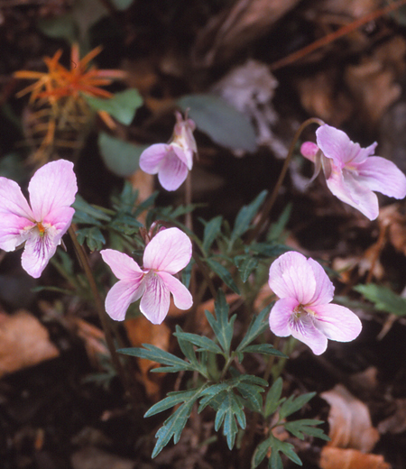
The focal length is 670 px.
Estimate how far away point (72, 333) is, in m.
0.21
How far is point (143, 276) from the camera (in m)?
0.14
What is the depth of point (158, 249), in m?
0.14
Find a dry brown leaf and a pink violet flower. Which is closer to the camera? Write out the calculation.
Dry brown leaf: pixel (153, 338), depth ≈ 18.7 cm
Pink violet flower: pixel (308, 304), depth ≈ 14.3 cm
Comparison: 14.3 < 18.7
Closer to the camera: pink violet flower
